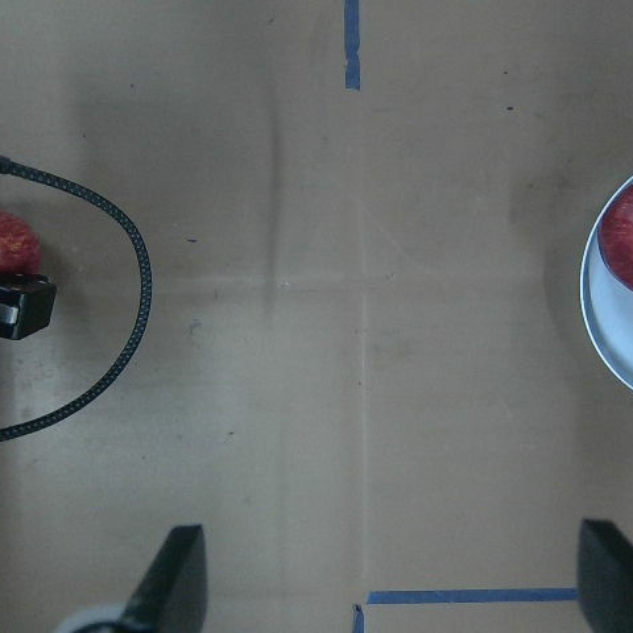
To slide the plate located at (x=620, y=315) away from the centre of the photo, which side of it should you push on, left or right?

Left

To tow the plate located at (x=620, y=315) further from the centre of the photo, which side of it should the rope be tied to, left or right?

Right

